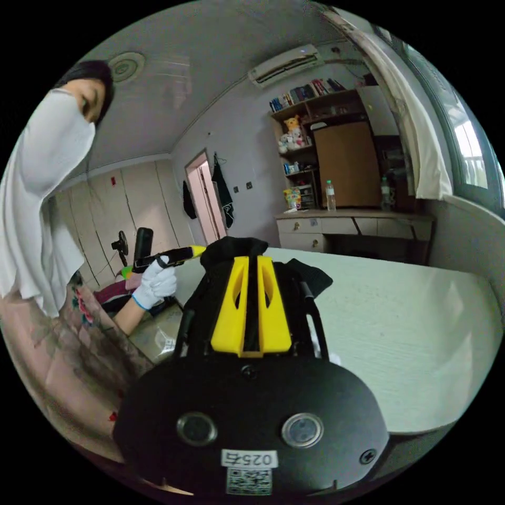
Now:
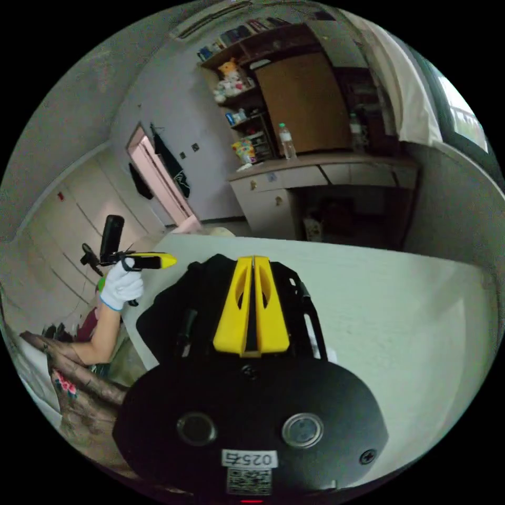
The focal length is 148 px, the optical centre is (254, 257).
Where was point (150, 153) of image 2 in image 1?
[205, 179]
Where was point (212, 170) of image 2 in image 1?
[258, 209]
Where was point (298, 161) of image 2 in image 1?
[337, 212]
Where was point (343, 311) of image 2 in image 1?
[379, 289]
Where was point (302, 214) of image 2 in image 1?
hidden
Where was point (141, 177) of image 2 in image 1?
[191, 197]
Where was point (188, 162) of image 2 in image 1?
[238, 196]
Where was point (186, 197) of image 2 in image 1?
[227, 227]
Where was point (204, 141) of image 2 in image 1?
[258, 182]
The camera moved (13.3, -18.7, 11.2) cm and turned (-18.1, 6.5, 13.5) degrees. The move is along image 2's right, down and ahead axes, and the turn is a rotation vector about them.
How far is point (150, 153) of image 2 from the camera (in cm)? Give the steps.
Match in image 1: (205, 179)
Lens distortion: too large to triangulate
Depth by eye ≈ 193.2 cm
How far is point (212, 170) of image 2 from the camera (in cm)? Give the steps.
Match in image 1: (258, 209)
Lens distortion: too large to triangulate
Depth by eye ≈ 164.3 cm
